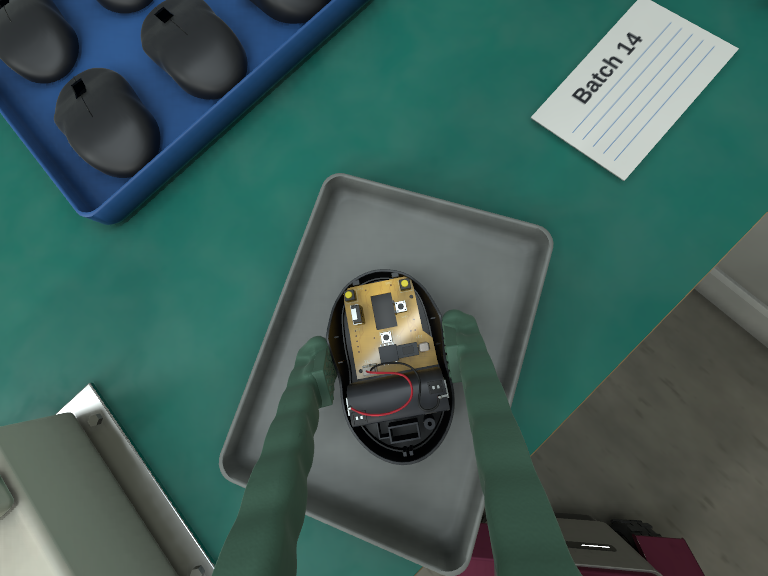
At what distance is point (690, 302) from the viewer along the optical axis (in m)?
0.891

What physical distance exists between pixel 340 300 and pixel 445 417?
8.7cm

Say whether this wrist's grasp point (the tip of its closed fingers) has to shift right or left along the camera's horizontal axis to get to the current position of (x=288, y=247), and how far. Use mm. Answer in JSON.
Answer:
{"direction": "left", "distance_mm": 71}

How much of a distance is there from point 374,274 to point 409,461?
4.01 inches

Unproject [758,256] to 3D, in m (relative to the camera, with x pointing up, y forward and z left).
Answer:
(0.074, 0.710, -0.875)

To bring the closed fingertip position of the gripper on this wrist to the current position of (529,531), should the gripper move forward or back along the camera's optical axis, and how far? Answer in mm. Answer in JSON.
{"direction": "back", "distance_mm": 116}

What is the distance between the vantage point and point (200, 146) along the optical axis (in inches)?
9.12

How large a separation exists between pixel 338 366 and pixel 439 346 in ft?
0.185

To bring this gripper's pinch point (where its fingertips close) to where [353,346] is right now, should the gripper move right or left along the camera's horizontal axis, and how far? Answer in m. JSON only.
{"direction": "left", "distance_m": 0.020}

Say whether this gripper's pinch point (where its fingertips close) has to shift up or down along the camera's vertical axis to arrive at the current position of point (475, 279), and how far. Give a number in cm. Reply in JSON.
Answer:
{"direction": "up", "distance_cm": 3.8}

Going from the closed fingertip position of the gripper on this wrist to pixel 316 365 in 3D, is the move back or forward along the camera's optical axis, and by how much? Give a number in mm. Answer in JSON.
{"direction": "back", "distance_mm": 29}

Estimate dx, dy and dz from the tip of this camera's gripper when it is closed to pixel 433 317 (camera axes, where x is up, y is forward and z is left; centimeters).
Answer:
(1.6, -0.4, -2.5)

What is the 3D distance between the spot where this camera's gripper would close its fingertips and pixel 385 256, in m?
0.065

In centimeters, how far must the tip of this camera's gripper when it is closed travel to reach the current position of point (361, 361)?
1.8

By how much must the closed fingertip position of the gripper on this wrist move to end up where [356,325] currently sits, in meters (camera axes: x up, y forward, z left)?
(0.011, -0.001, 0.018)

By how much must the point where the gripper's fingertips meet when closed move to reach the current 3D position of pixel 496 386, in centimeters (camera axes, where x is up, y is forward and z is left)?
(0.0, -7.3, -3.4)

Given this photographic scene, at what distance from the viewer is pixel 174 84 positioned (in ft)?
0.813

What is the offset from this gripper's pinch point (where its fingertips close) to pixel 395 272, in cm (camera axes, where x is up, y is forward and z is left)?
(4.1, 0.5, -0.4)

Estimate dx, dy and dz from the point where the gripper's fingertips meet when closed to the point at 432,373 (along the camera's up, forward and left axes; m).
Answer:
(-0.013, -0.011, -0.023)

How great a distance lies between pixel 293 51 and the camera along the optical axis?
22.9 cm
